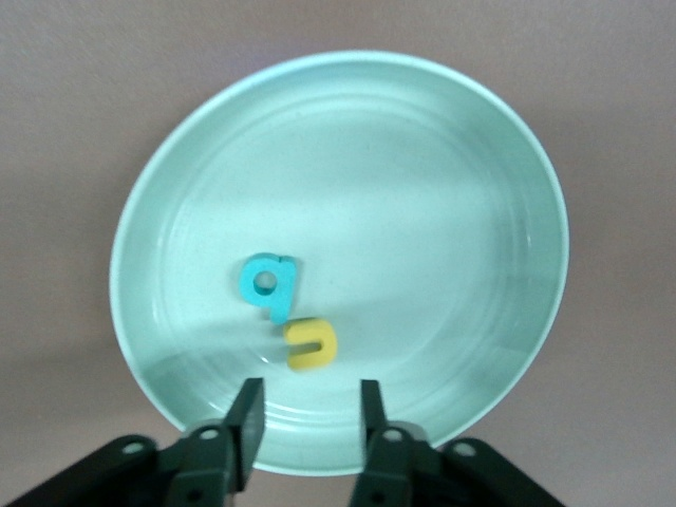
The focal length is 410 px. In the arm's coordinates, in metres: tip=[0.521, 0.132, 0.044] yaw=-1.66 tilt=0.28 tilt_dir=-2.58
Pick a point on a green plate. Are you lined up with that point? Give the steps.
Green plate: at (423, 191)
Spot straight below the gripper: (304, 352)
Gap right in the picture ≈ 0.057 m
Gap up in the picture ≈ 0.076 m
Picture right, in the arm's axes = (cos(yaw), sin(yaw)) = (cos(-1.66), sin(-1.66)) = (-0.089, -0.996)
Picture up, in the arm's axes = (-sin(yaw), cos(yaw)) = (0.996, -0.089)
Move = gap right × picture right + gap up × picture up = 0.057 × (-0.089, -0.996) + 0.076 × (0.996, -0.089) = (0.071, -0.064) m
New position = tip + move = (0.521, 0.132) + (0.071, -0.064) = (0.592, 0.068) m
Length of the move = √(0.071² + (-0.064)²) = 0.096 m
Lined up (within 0.02 m)? 0.096 ≥ 0.02, so no
